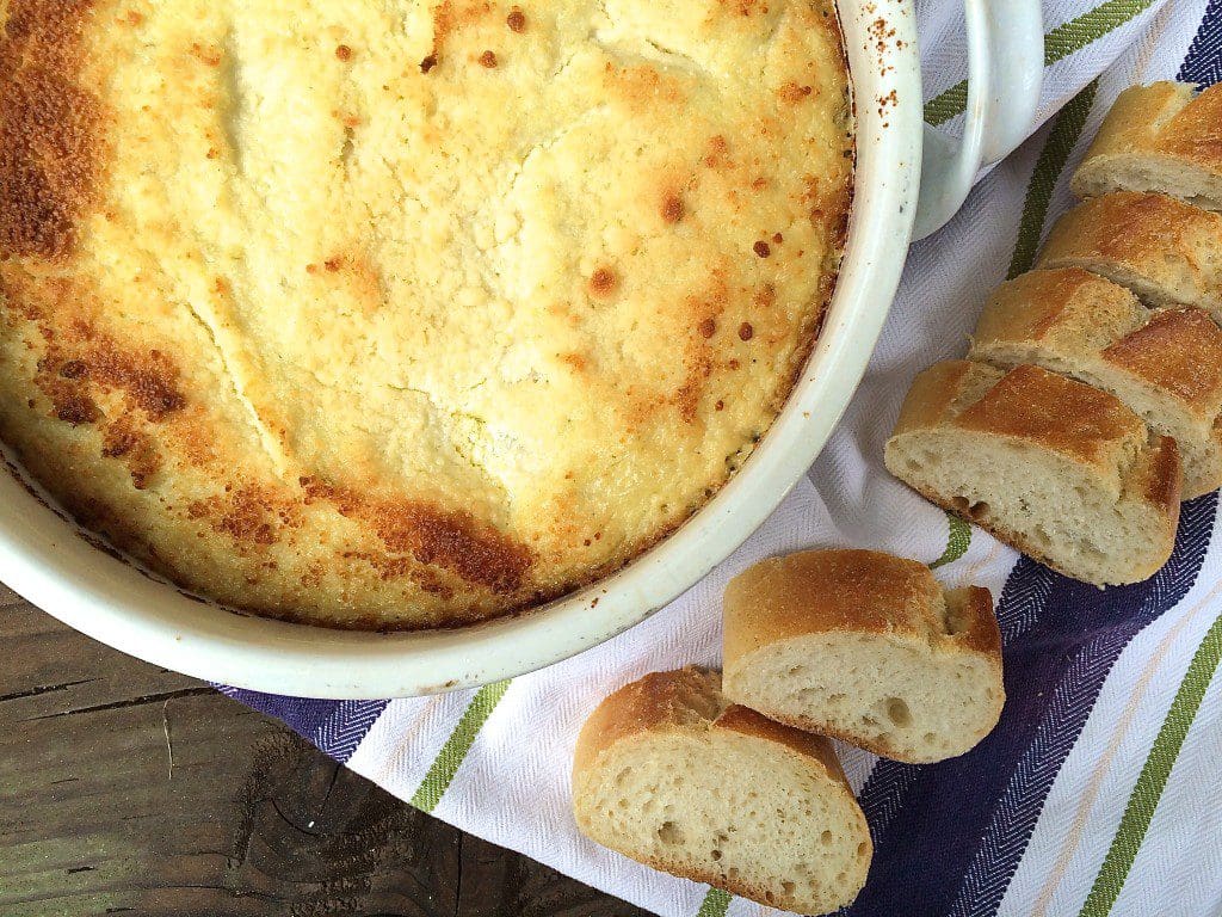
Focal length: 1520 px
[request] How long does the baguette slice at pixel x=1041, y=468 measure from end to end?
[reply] 7.0 cm
